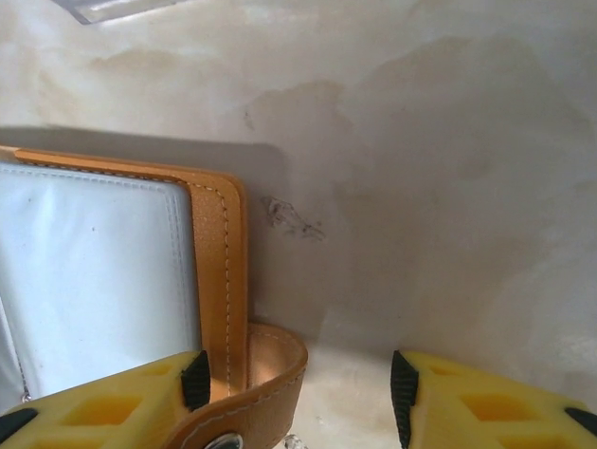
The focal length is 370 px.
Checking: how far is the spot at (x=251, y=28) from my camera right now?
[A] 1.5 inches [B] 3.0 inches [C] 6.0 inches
[B]
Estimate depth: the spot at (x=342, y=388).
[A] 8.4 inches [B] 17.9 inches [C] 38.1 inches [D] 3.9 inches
[D]
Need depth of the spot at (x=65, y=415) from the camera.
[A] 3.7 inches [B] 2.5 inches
[B]
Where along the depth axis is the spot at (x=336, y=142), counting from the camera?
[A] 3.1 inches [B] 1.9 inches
[A]
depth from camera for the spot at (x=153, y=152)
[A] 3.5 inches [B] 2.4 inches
[A]
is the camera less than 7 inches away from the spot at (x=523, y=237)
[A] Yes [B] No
[A]
